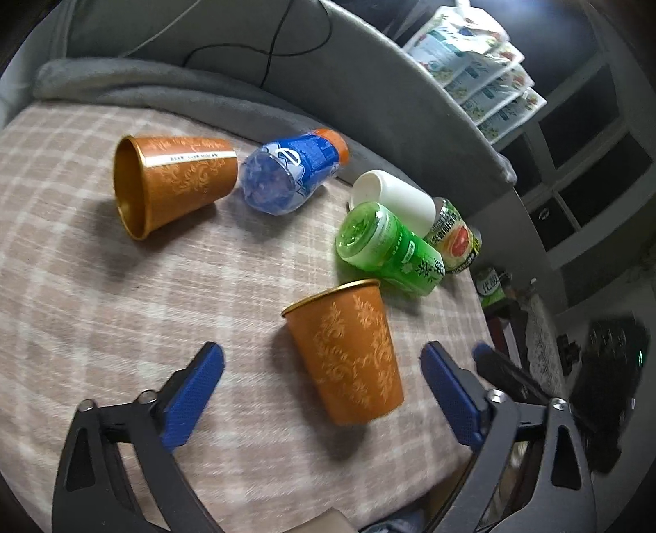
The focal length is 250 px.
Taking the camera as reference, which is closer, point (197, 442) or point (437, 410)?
point (197, 442)

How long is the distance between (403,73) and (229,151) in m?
0.248

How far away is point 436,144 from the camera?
0.333 m

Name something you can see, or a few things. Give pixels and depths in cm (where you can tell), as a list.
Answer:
- blue bottle [293, 174]: 18.3 cm
- checked cloth [82, 287]
- green bottle [390, 245]: 21.9 cm
- white cup [393, 199]: 26.2 cm
- green can [453, 238]: 31.5 cm
- orange patterned cup [349, 349]: 13.8 cm

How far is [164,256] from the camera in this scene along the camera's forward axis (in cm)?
15.3

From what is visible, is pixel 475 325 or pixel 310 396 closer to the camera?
pixel 310 396

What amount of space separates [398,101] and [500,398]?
34.8 cm

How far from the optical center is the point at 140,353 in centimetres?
11.5

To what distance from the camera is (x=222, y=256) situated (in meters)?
0.182

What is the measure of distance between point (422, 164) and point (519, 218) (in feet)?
1.192

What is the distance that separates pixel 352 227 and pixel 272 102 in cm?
18.6

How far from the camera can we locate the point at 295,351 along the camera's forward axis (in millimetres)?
179

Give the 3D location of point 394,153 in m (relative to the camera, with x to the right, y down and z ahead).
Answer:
(0.110, -0.184, 0.351)

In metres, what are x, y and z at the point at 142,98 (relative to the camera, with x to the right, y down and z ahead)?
(-0.204, -0.197, 0.177)

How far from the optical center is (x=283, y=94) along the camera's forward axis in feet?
0.846

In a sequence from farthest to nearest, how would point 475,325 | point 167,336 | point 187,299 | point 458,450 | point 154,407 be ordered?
point 475,325, point 458,450, point 187,299, point 167,336, point 154,407

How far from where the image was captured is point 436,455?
0.197 m

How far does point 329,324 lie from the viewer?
140mm
